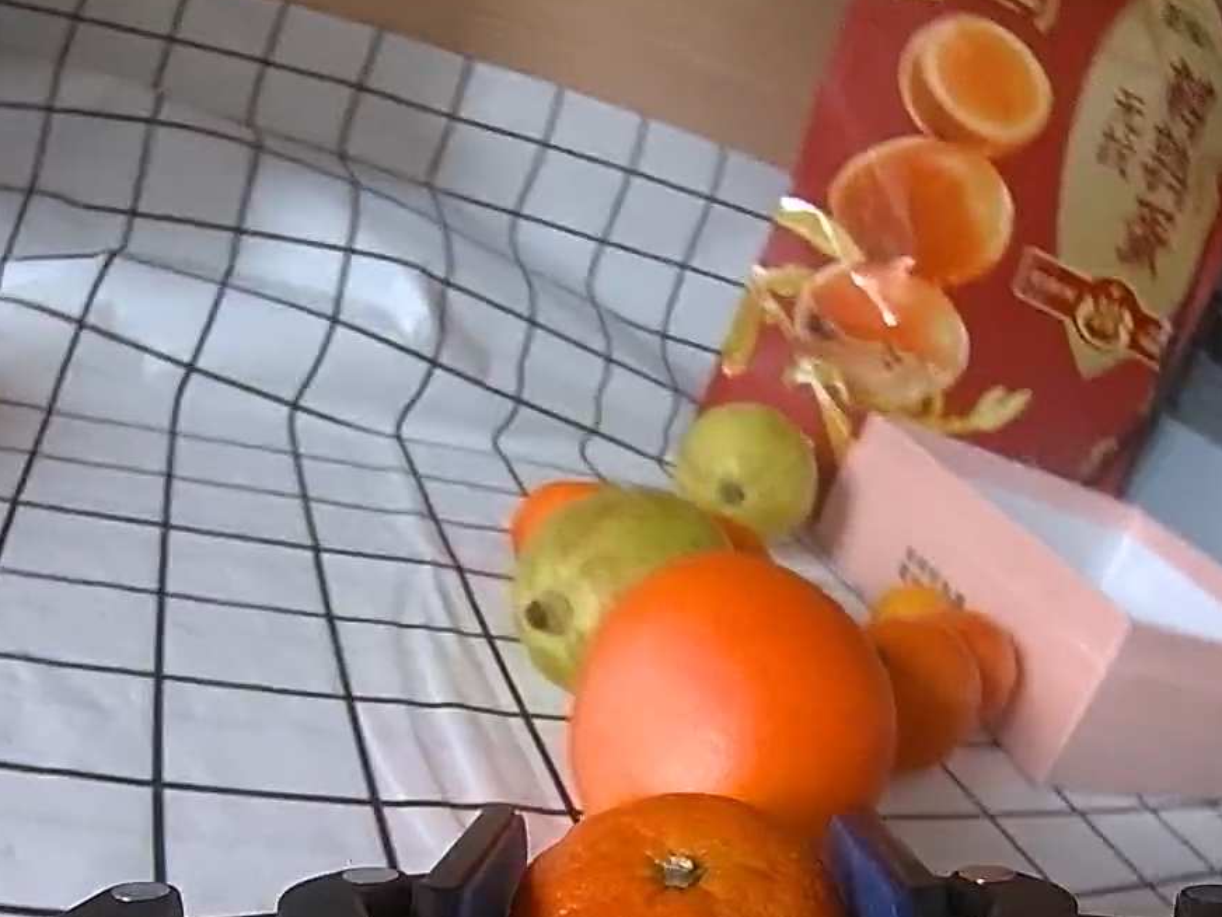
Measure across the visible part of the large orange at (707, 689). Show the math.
True span ≈ 6.6 cm
Opposite edges: (579, 673), (895, 713)
Span in the image = √((895 - 579)² + (713 - 673)²) = 319 px
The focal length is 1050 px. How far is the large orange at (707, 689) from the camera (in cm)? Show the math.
Distance from the camera = focal length · true span / span in the image = 1050 · 6.6 / 319 = 21.7 cm
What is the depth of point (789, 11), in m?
0.499
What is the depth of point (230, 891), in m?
0.178
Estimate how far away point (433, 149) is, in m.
0.469
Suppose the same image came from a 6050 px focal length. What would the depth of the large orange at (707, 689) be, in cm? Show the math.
Distance from the camera = focal length · true span / span in the image = 6050 · 6.6 / 319 = 125.2 cm
